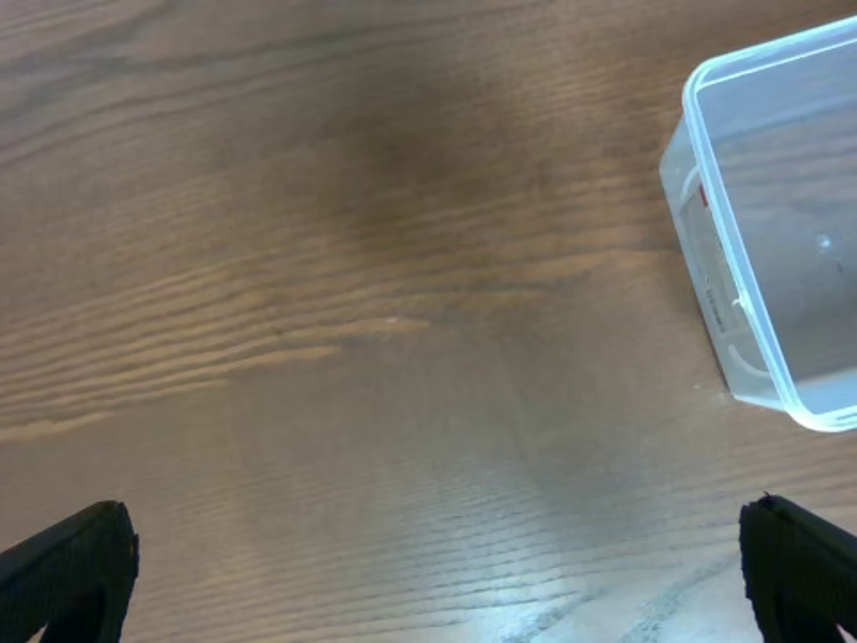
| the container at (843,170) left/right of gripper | Right |
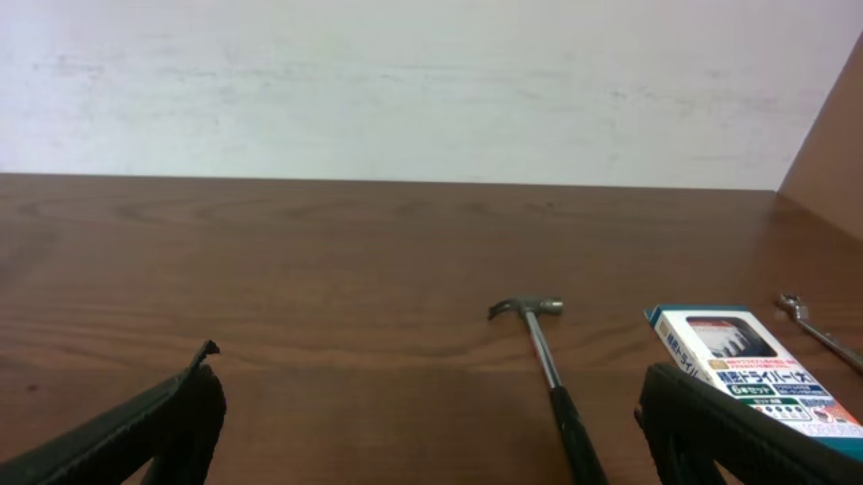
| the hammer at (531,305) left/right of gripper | Right |
